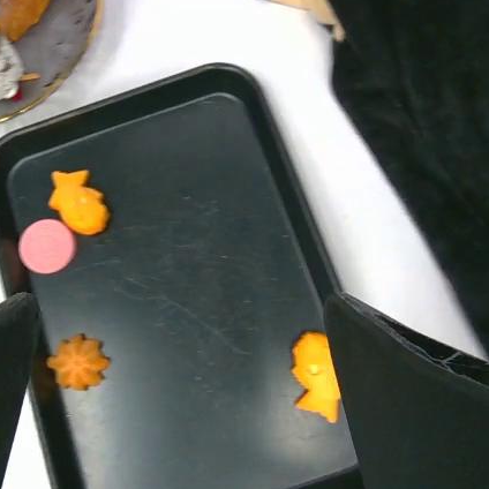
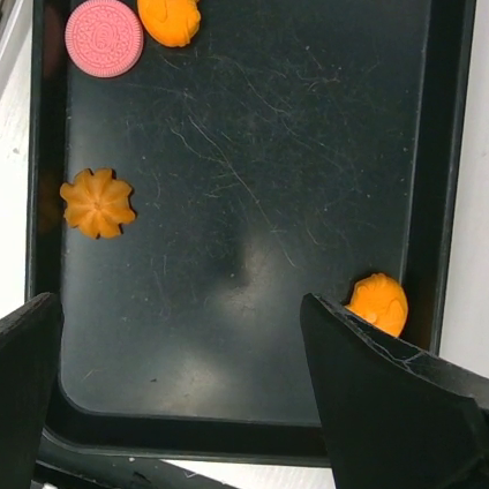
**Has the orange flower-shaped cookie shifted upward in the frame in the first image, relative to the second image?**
no

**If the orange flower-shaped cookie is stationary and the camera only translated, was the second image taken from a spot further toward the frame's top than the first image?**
no

